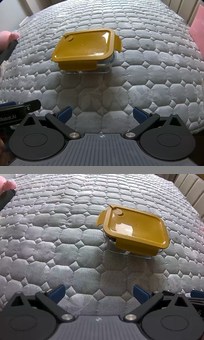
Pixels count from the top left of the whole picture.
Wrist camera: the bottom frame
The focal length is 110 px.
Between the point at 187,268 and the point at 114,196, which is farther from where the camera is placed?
the point at 114,196

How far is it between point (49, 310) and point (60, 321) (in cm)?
1.5

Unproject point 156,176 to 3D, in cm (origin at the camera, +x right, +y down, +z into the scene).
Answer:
(64.7, -94.5, 87.6)

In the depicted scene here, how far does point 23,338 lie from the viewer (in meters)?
0.032

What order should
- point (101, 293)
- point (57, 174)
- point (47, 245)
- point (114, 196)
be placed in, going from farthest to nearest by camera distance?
point (57, 174)
point (114, 196)
point (47, 245)
point (101, 293)

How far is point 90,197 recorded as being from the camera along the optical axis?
17.28 inches

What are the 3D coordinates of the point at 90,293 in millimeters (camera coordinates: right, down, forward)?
(-26, 89, 250)

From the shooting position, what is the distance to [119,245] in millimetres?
259

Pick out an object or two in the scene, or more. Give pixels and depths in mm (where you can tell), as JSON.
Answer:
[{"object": "beige padded headboard", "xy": [193, 191]}, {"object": "grey quilted bed cover", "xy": [54, 234], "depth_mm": 322}, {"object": "mustard-yellow clip lid", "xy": [135, 231], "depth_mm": 274}]

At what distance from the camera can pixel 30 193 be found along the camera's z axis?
17.75 inches

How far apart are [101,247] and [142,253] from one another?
4.72 inches

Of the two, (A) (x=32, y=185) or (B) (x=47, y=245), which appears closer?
(B) (x=47, y=245)

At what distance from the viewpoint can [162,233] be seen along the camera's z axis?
0.274m

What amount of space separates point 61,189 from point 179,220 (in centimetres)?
65.6

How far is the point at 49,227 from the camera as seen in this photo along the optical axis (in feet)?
1.095

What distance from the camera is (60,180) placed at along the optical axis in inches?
21.07

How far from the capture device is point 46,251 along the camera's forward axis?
28.8cm

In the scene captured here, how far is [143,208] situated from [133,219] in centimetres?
22.2
